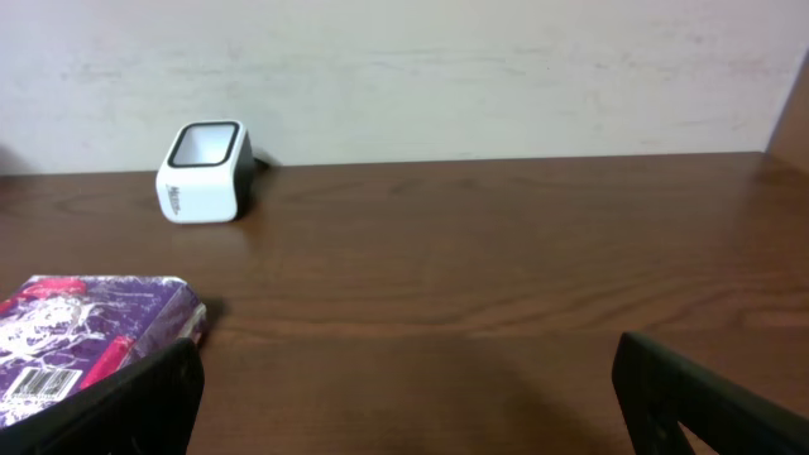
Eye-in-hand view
To reach the barcode at [41, 384], the hand has to go left.
To be level with the barcode at [41, 384], the gripper must still advance 9.3 centimetres.
To line the gripper up with the barcode at [41, 384] in its own frame, it must move 10.1 centimetres down.
